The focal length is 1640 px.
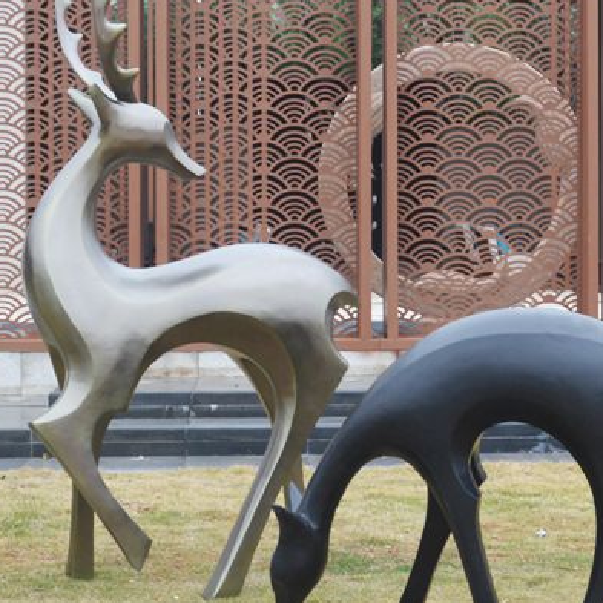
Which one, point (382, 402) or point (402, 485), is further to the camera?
point (402, 485)

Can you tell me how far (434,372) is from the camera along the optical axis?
15.2 ft

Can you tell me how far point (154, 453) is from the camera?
921 cm

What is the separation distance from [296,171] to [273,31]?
95 centimetres

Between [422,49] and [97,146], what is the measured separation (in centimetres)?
535

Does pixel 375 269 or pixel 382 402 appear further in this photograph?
pixel 375 269

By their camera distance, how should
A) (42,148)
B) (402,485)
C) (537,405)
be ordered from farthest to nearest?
(42,148) → (402,485) → (537,405)

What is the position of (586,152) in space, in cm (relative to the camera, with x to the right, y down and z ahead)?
(192, -100, 1094)

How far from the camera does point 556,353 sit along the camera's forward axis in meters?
4.59

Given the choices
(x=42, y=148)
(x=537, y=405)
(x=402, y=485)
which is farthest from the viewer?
(x=42, y=148)

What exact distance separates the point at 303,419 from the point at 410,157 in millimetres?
5471

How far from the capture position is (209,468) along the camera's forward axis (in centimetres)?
866

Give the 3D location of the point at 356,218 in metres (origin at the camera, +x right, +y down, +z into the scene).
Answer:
(0.37, -0.55, 10.88)

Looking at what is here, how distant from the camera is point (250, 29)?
10.9 meters

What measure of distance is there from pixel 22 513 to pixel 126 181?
3.86 meters

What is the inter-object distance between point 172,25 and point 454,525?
22.7ft

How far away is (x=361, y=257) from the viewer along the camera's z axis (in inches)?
425

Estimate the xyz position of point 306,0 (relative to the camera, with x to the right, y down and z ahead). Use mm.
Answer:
(31, -2029, 10974)

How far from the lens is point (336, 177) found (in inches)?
429

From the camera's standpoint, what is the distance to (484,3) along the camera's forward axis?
11003 mm

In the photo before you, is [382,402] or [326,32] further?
[326,32]

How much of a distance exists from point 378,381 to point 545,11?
6749 millimetres

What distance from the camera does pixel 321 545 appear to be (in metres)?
4.71
